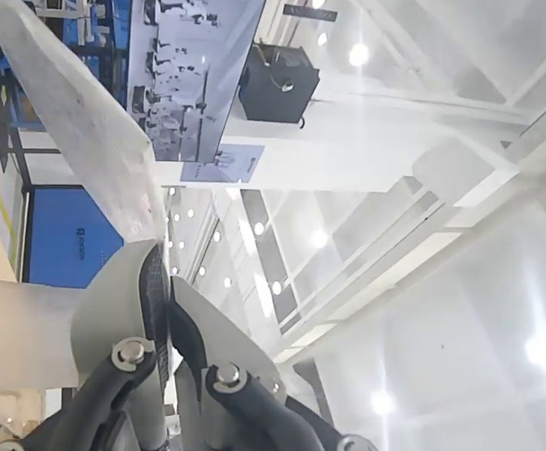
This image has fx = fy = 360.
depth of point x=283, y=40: 4.72 metres
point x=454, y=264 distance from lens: 5.48 metres
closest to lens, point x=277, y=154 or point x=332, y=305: point x=277, y=154
